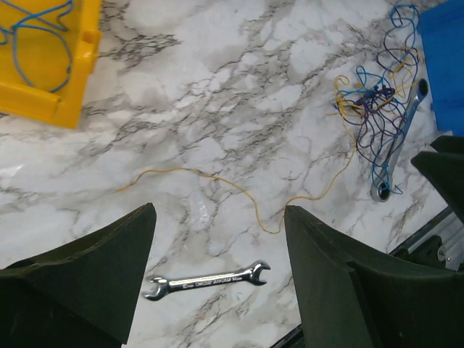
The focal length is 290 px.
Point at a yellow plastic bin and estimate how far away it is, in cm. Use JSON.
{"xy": [42, 57], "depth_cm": 23.2}
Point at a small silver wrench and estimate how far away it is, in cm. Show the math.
Location: (250, 273)
Edge pixels: (156, 287), (260, 272)
Size in the image = sqrt((260 - 156)^2 + (287 - 272)^2) = 105 px
Actual size: about 12.2 cm
Depth = focal length * actual size / size in the image = 290 * 12.2 / 105 = 33.7 cm
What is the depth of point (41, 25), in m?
0.231
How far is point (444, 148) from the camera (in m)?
0.294
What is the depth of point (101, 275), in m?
0.089
